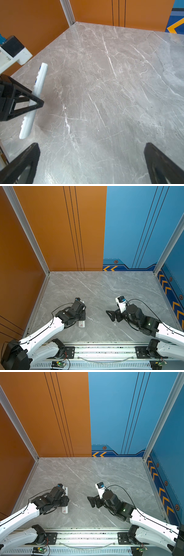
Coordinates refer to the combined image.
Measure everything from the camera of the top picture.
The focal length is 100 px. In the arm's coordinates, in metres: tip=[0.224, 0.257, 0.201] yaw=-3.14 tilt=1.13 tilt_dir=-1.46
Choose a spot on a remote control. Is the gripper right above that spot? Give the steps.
Remote control: pixel (40, 80)
Spot straight below the gripper: (110, 162)
Error right in the picture ≈ -0.140 m
Error up in the picture ≈ 0.151 m
Picture right, in the arm's axes = (cos(yaw), sin(yaw)) = (cos(-3.14), sin(-3.14)) = (-1.000, -0.002)
Picture up, in the arm's axes = (-sin(yaw), cos(yaw)) = (0.002, -1.000)
Move = error right * picture right + error up * picture up = -0.140 * (-1.000, -0.002) + 0.151 * (0.002, -1.000) = (0.140, -0.151) m
Goal = tip + move = (0.224, 0.257) + (0.140, -0.151) = (0.364, 0.106) m
Distance to move = sqrt(0.140^2 + (-0.151)^2) = 0.206 m
Lined up (within 0.02 m)? 0.206 >= 0.02, so no
